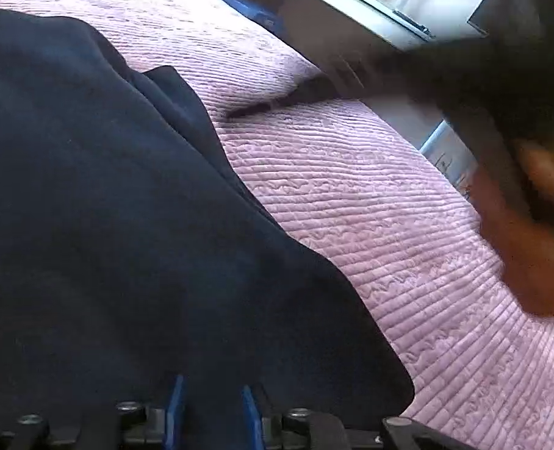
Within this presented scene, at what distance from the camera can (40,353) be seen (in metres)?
0.128

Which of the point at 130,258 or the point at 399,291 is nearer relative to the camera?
the point at 130,258

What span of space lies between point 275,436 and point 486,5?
203.0 centimetres

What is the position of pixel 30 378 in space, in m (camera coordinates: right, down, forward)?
(-0.076, 0.047, 0.121)

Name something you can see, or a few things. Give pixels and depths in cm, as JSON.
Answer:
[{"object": "folded navy garment", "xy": [46, 215], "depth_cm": 16.0}, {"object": "pink quilted bed", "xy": [399, 191], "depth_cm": 59.7}]

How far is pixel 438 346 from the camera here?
35.8cm

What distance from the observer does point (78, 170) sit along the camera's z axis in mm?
178

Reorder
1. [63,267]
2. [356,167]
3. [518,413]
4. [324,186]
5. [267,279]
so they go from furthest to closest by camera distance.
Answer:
[356,167], [324,186], [518,413], [267,279], [63,267]

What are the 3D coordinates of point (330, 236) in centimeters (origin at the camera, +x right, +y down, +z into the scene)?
(4.6, 1.0, 39.5)

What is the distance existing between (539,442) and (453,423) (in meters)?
0.133

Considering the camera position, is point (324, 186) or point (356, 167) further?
point (356, 167)

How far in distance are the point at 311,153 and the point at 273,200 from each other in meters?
0.158

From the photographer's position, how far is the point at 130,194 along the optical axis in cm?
18.7

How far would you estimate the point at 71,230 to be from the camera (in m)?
0.162

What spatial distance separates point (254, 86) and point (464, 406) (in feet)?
1.621

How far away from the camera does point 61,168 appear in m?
0.174

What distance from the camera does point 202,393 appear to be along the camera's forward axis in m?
0.159

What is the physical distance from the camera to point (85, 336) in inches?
5.58
